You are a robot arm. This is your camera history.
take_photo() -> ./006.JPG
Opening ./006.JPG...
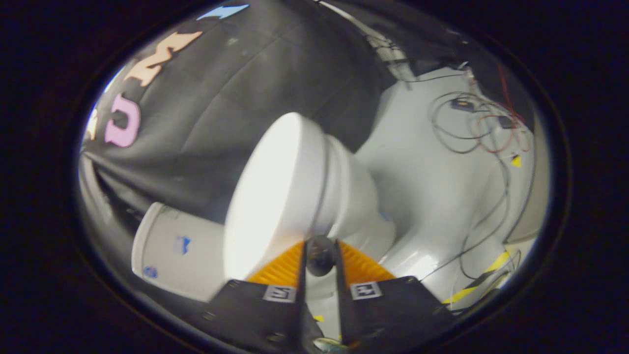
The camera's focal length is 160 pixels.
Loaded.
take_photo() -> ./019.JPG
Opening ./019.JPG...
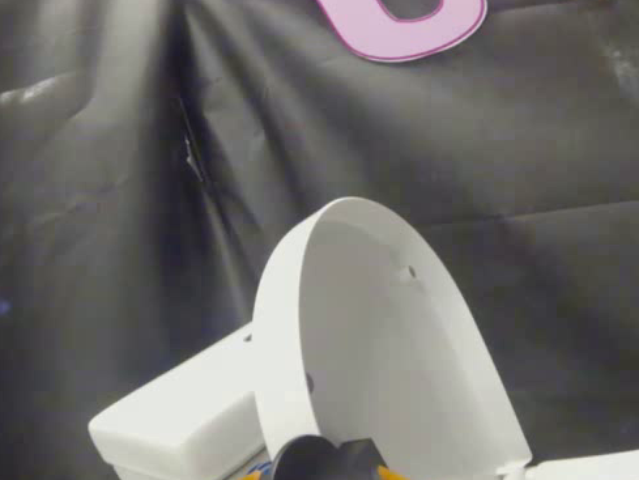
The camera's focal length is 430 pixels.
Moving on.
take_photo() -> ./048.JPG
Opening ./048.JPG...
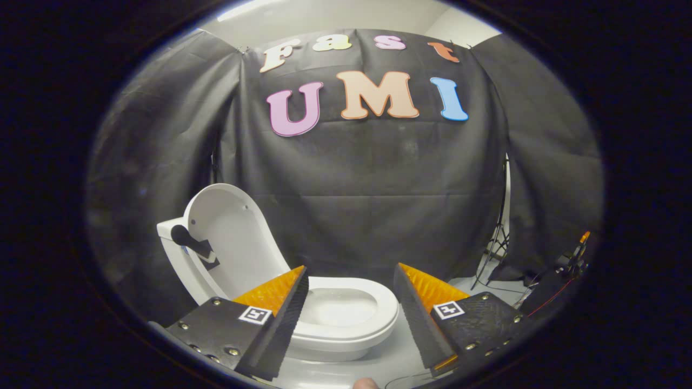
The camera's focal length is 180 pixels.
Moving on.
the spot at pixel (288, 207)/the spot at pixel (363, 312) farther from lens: spot at pixel (288, 207)
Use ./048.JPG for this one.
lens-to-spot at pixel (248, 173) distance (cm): 81.6
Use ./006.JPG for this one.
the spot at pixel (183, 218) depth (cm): 38.1
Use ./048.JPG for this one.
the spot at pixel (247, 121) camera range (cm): 77.3
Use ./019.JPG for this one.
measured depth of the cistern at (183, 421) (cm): 19.1
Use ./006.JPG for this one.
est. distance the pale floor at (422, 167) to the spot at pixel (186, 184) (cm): 104.3
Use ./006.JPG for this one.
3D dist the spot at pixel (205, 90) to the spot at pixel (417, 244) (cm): 97.3
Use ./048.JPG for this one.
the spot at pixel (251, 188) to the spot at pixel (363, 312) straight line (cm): 82.9
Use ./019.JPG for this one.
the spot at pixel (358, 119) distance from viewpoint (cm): 75.1
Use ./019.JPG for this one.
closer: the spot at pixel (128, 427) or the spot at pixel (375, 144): spot at pixel (128, 427)
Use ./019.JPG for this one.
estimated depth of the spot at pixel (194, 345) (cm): 59.3
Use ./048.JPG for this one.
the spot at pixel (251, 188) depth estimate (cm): 83.4
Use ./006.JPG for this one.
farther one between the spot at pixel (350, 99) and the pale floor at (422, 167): spot at pixel (350, 99)
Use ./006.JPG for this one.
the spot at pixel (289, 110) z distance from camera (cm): 59.3
